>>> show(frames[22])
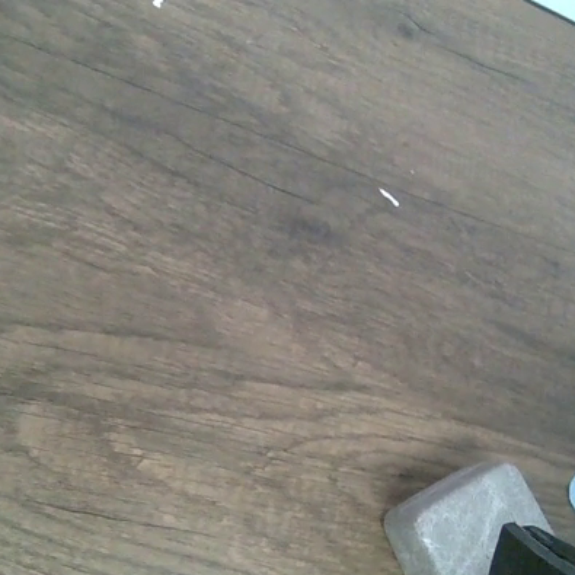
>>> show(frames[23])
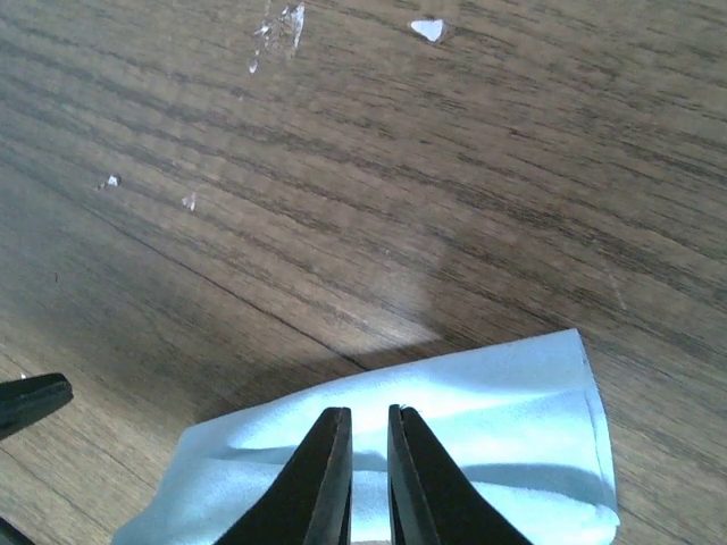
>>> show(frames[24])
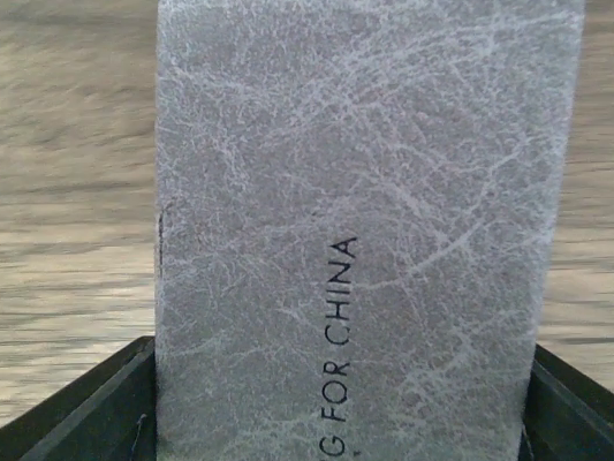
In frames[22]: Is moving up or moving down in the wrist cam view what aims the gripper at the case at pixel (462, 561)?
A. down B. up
A.

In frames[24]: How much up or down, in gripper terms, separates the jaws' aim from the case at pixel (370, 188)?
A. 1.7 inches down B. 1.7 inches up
B.

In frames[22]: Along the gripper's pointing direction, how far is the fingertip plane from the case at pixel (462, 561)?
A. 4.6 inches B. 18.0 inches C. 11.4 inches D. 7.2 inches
A.

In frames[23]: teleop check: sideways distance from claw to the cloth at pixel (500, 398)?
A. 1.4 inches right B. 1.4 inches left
A.

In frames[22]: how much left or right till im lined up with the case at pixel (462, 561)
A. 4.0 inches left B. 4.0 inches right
B.

